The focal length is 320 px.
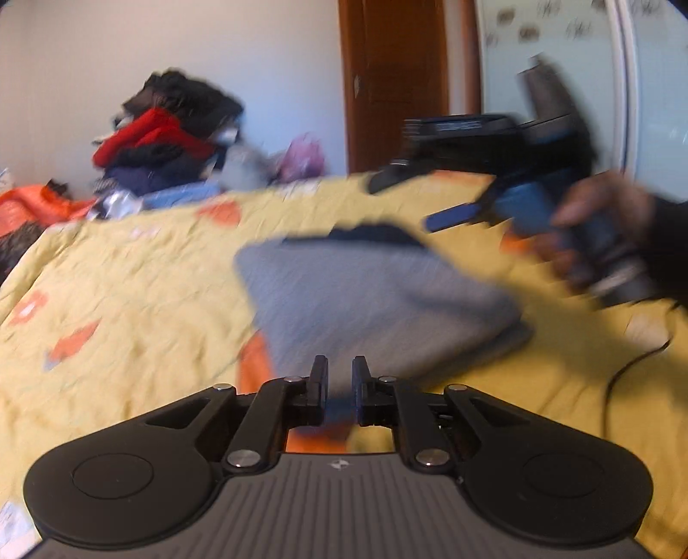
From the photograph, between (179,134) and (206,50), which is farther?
(206,50)

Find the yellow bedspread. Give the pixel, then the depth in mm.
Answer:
(129, 310), 323 mm

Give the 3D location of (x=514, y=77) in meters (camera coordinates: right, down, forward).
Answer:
(0.745, -0.888, 0.995)

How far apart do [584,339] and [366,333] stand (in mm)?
209

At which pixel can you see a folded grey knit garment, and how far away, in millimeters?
[378, 305], 248 millimeters

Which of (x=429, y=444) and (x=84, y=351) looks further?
(x=84, y=351)

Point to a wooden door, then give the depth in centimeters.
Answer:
[395,82], 212.4 centimeters

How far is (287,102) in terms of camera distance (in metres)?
2.064

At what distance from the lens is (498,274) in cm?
34.0

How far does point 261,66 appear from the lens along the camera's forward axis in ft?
6.186

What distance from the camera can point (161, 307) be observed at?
0.328 m

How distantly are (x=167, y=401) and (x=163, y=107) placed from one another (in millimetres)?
1830

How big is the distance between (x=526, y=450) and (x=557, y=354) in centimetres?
22.4

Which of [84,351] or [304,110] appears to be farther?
[304,110]

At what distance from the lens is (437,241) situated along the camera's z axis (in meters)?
0.431

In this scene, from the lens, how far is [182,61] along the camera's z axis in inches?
67.04

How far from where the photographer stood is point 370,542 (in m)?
0.038

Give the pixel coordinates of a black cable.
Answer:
[609,391]

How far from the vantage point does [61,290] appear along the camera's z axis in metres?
0.373

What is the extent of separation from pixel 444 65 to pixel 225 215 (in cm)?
255.3

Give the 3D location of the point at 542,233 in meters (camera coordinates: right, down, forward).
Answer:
(0.141, -0.037, 0.188)
